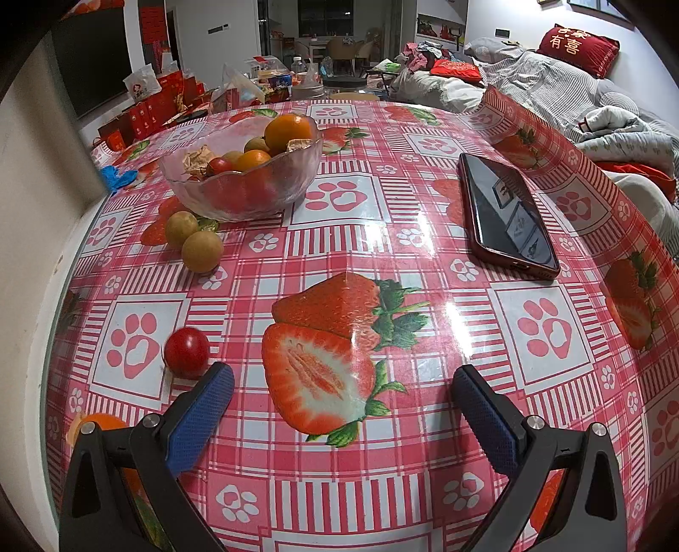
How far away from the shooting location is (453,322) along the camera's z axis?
13.2cm

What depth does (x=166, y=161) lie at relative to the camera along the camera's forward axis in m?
0.149

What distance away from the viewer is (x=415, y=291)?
0.144m

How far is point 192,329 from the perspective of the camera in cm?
11.2

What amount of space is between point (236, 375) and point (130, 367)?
74 mm

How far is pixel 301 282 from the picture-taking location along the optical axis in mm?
147

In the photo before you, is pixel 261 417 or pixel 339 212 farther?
pixel 339 212

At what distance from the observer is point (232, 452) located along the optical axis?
0.302ft

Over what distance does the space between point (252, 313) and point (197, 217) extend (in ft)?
0.362

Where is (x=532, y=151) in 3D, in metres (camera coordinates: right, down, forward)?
(0.253, -0.184, 0.244)

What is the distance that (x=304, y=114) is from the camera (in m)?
0.334

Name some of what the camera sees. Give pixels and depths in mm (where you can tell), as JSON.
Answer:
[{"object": "red case", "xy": [509, 216], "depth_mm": 175}, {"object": "wall", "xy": [33, 212]}, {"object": "orange", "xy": [104, 424]}, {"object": "sofa", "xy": [572, 85]}, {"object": "glass bowl", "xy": [254, 199]}, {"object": "red cherry tomato", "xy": [186, 352], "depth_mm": 103}]

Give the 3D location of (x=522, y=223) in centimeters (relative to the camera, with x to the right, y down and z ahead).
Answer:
(14.6, -5.4, 17.2)

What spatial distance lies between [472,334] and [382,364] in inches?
2.07

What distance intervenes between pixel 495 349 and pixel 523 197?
165mm

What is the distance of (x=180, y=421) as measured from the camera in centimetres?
6.5

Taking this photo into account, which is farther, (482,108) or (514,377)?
(482,108)

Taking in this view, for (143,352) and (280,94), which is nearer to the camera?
(143,352)
